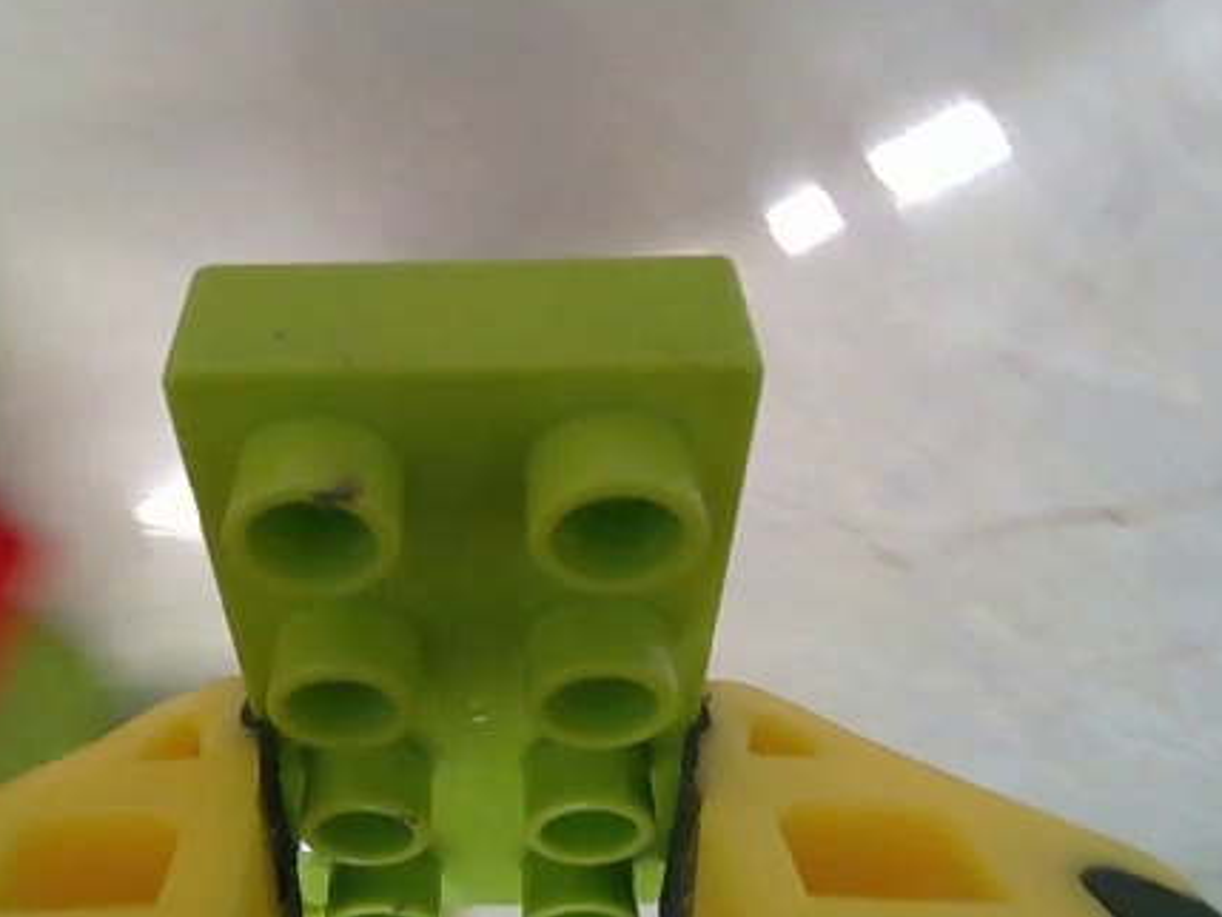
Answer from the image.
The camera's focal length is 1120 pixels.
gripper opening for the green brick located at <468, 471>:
3.2 cm
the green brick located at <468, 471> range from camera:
6.8 cm
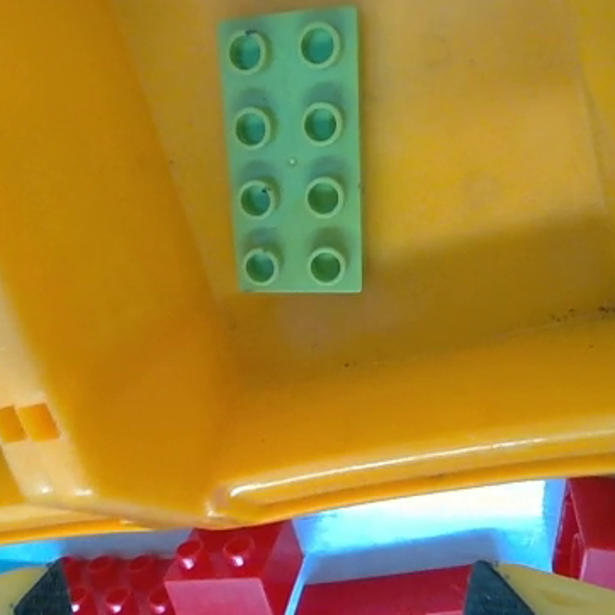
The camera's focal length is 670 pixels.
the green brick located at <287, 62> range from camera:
14.7 cm
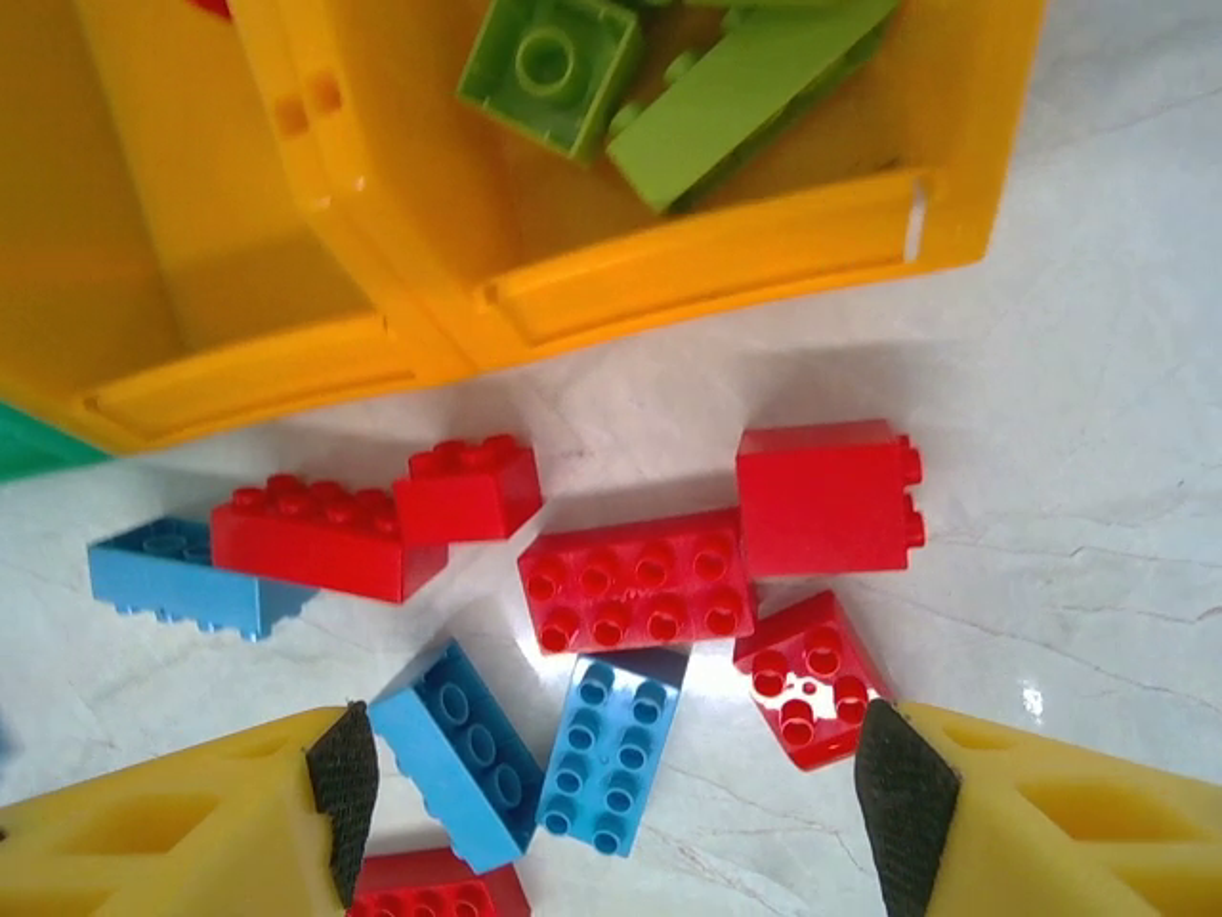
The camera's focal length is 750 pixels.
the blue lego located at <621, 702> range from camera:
21.9 cm
